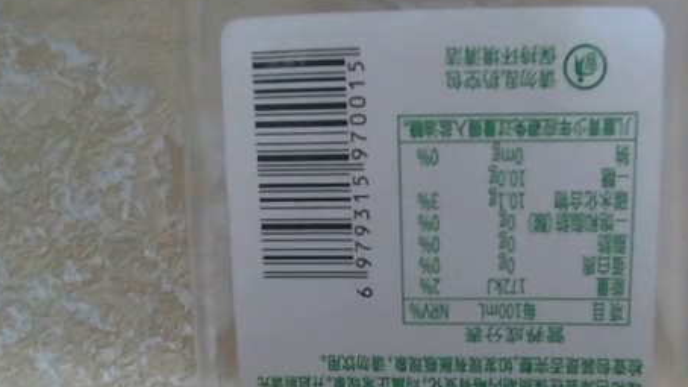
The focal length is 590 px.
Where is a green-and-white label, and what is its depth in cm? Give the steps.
Location: (444, 172)
Edge pixels: (235, 308), (653, 308)
Span in the image = 653 - 235 = 418 px
Real span ≈ 5.5 cm
Depth = focal length × real span / span in the image = 590 × 5.5 / 418 = 7.8 cm
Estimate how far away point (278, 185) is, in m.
0.076
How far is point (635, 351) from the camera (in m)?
0.076
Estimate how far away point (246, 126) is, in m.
0.075
